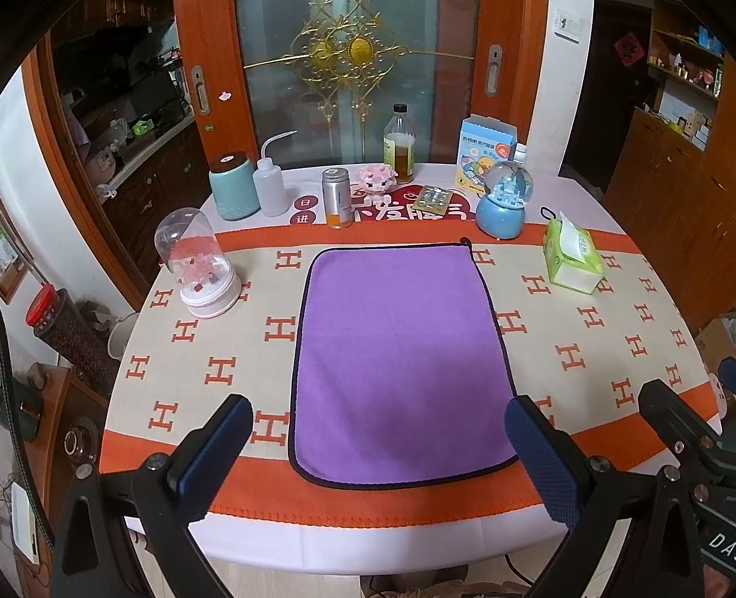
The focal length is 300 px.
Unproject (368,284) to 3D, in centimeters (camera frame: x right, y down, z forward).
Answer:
(0.1, -2.3, 47.8)

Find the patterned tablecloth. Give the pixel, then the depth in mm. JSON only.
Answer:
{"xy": [206, 368], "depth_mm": 390}

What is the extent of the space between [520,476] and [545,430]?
28.9cm

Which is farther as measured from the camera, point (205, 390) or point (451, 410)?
point (205, 390)

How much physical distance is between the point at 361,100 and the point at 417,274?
0.55 meters

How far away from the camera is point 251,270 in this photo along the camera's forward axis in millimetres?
517

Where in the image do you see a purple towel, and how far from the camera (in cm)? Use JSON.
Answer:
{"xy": [397, 353], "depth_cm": 39.7}

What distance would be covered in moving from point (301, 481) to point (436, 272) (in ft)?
1.21

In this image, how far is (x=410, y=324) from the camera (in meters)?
0.43

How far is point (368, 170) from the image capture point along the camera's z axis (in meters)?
0.60

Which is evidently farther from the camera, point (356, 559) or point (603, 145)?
point (603, 145)

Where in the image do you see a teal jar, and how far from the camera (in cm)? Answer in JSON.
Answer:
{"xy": [234, 188], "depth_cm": 57.2}

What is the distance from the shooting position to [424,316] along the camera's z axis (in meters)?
0.43

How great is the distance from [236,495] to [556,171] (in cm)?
115.2

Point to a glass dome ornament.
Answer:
[198, 265]

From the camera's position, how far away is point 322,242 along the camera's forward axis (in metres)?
0.56

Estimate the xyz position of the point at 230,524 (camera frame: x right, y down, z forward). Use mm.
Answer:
(-163, 259, 251)

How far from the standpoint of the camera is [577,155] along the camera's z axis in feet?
7.99

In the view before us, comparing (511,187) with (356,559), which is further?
(511,187)

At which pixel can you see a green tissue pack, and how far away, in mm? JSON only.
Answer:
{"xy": [572, 257], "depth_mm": 435}

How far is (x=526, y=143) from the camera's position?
73.3 cm

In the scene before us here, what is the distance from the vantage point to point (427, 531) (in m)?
0.25
